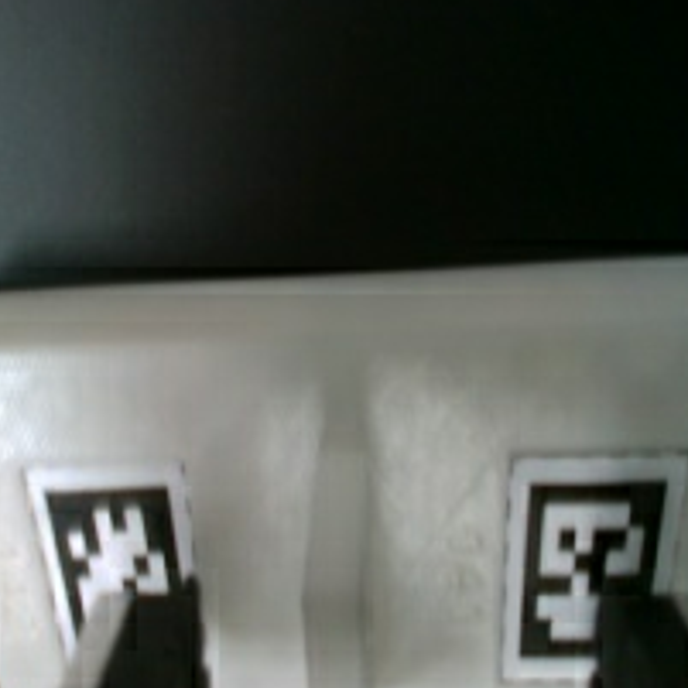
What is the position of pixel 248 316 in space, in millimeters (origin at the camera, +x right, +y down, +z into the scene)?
(-14, -2, 81)

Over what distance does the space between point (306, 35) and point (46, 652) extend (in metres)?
0.07

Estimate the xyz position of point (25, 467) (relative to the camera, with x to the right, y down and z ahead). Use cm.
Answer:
(-5.0, 1.1, 8.7)

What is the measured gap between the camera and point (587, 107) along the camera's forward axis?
0.259 feet

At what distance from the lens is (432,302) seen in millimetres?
79

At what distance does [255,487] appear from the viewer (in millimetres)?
85

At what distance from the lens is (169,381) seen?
0.08 m

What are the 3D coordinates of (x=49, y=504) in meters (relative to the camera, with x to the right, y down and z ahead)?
(-0.047, 0.014, 0.088)

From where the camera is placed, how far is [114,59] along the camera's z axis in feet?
0.27

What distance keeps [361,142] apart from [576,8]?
3.2 centimetres

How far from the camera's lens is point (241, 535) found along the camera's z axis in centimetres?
8.7

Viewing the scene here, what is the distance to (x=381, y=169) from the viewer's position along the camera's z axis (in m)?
0.08

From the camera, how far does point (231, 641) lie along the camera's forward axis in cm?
9.3

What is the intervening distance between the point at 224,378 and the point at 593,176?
0.06 m

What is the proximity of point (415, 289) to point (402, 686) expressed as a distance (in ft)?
0.13

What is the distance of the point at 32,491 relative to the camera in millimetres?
88

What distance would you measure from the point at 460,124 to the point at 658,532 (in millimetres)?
47

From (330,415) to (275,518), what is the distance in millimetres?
14
